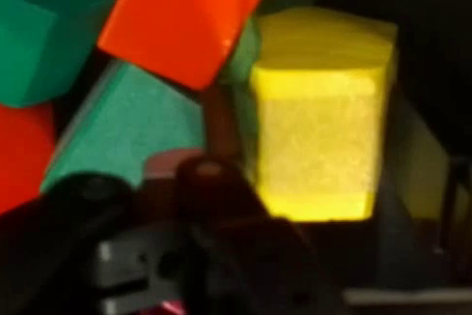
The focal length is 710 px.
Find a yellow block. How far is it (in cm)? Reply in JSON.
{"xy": [327, 60], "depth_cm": 15.1}
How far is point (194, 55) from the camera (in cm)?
15.4
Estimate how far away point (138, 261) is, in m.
0.116
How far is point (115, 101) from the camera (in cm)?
16.2
